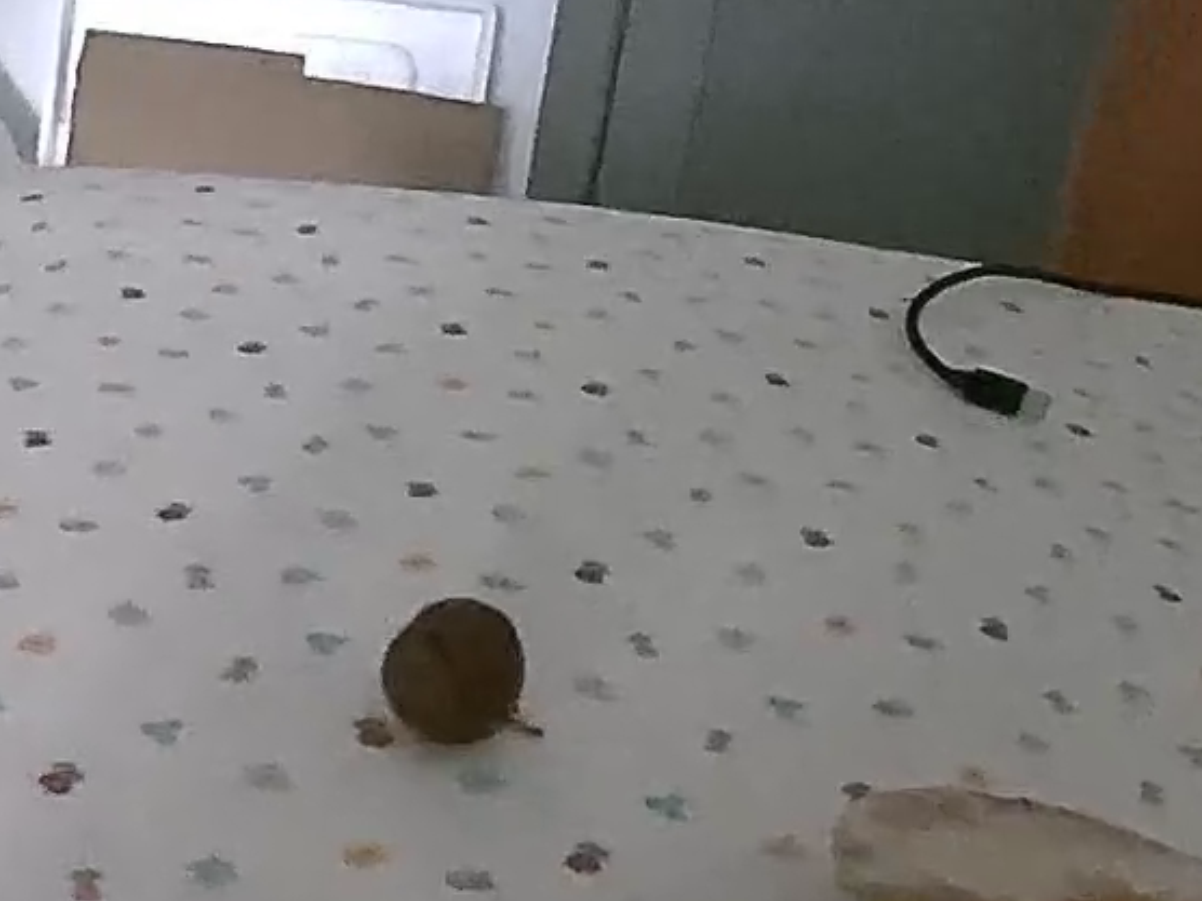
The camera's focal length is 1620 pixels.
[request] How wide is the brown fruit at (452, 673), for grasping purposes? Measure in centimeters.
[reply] 2.4 cm
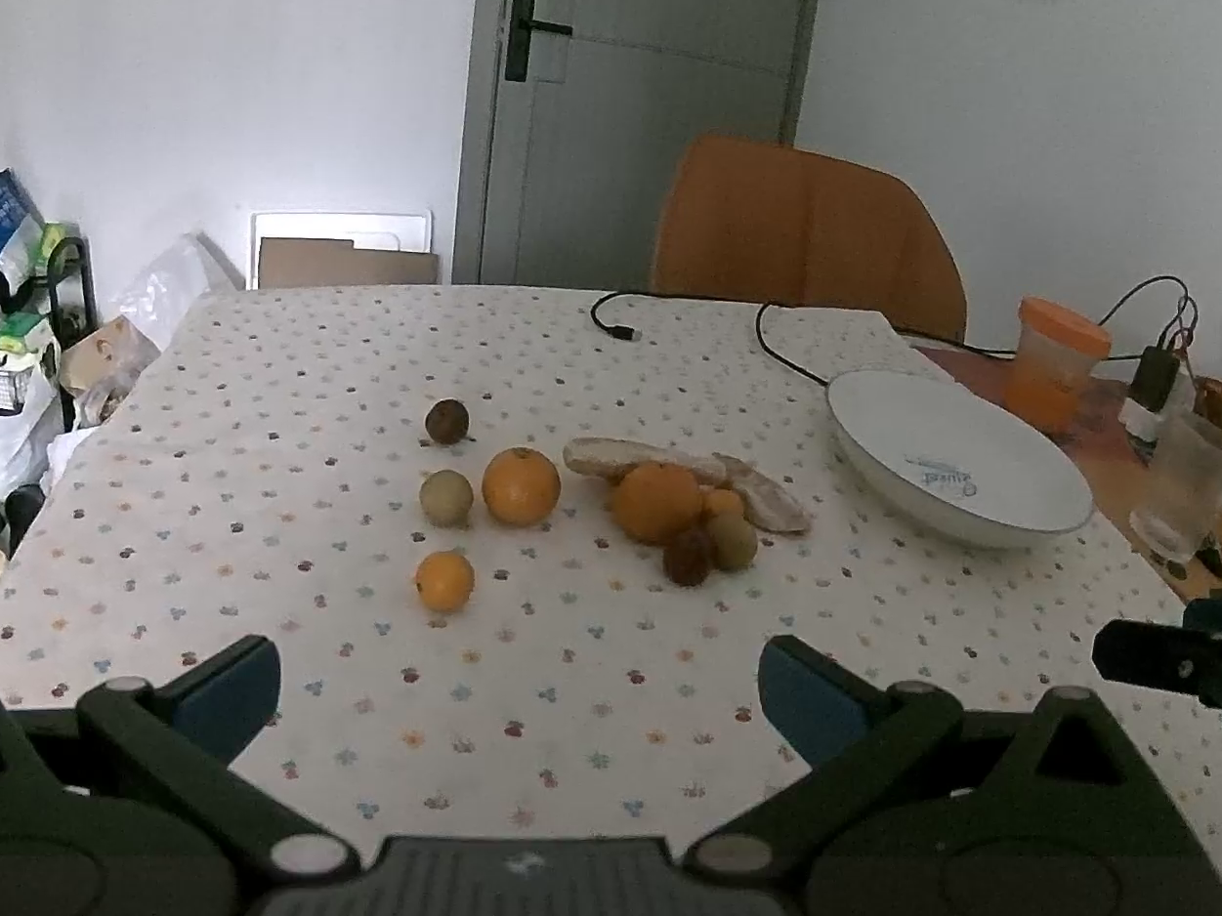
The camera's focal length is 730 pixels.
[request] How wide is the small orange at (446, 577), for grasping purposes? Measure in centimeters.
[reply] 2.4 cm
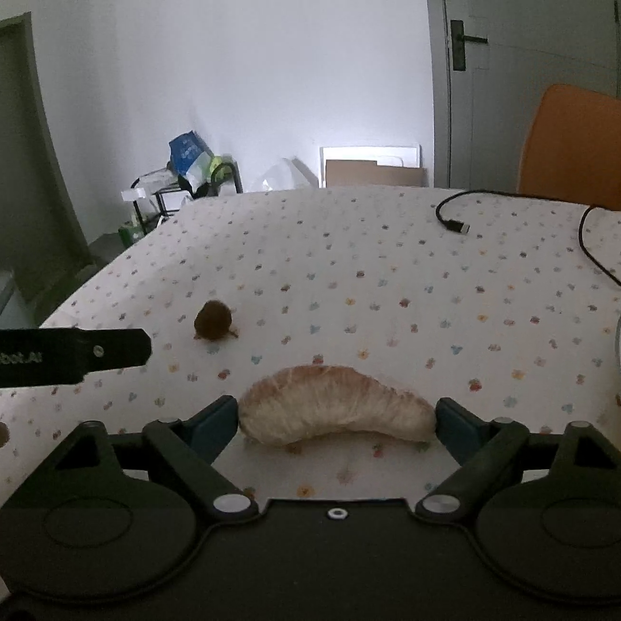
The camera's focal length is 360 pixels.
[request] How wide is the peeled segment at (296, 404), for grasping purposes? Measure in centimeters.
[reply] 2.5 cm
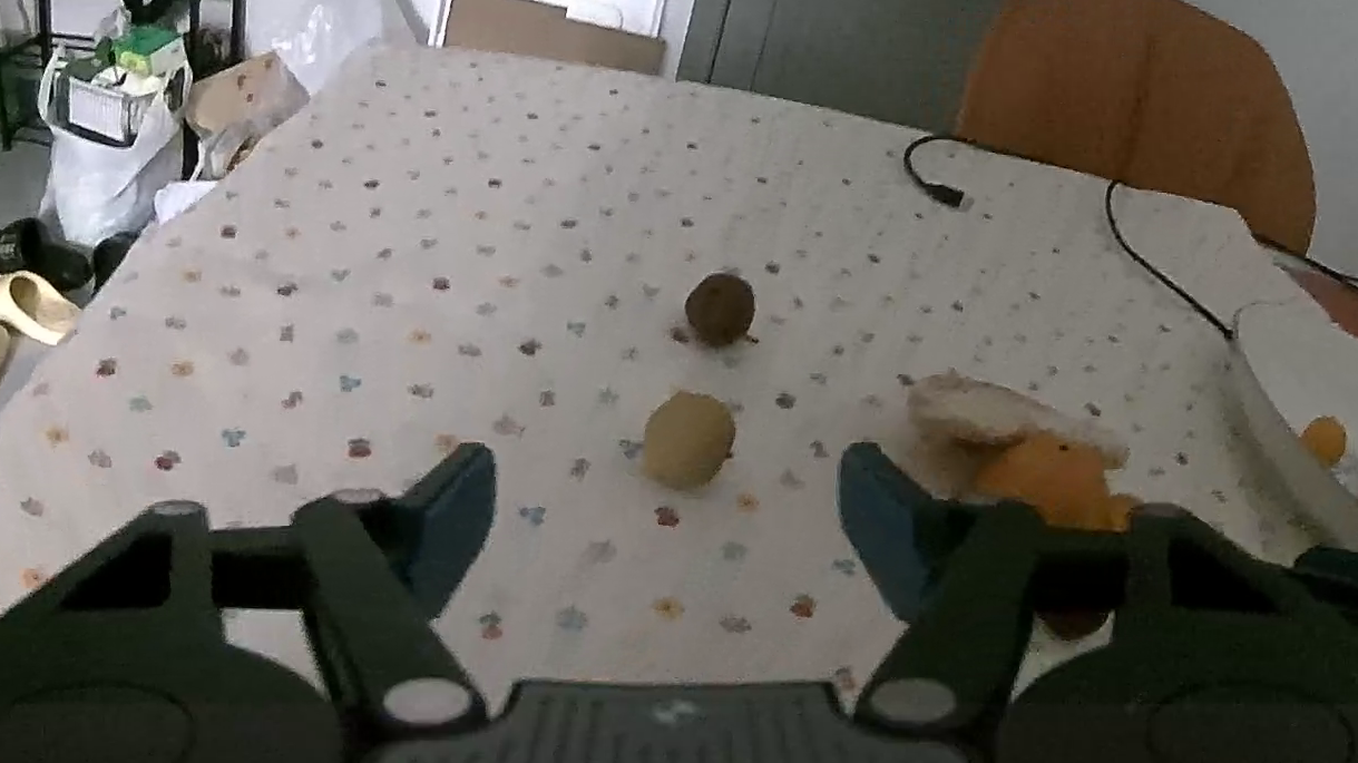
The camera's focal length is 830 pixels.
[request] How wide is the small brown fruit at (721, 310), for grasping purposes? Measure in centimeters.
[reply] 2.5 cm
